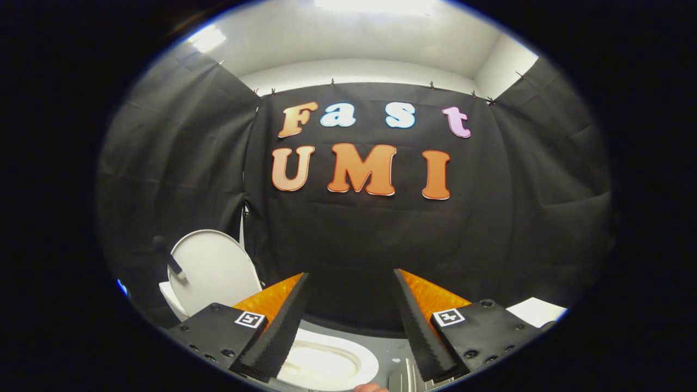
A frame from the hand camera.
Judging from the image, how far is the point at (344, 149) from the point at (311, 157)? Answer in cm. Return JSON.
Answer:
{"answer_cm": 22.2}
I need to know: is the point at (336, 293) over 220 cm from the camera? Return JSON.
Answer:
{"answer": false}
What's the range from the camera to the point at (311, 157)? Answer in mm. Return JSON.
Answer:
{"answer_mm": 1071}
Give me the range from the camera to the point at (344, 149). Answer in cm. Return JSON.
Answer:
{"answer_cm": 102.1}
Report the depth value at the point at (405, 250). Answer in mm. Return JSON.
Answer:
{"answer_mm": 916}
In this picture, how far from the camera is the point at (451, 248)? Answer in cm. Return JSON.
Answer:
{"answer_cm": 85.8}
